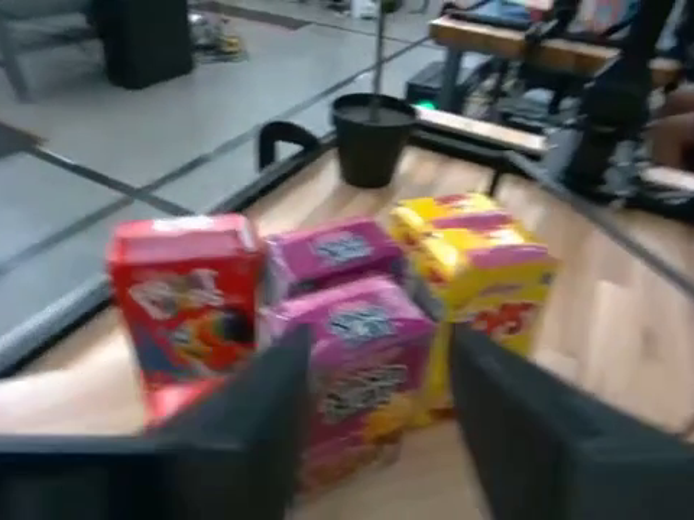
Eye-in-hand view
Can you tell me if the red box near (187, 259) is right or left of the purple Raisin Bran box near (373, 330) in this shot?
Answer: Left
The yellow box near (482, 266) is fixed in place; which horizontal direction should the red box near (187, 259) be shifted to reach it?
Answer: Right
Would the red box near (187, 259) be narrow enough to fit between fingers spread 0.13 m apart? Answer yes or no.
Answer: Yes
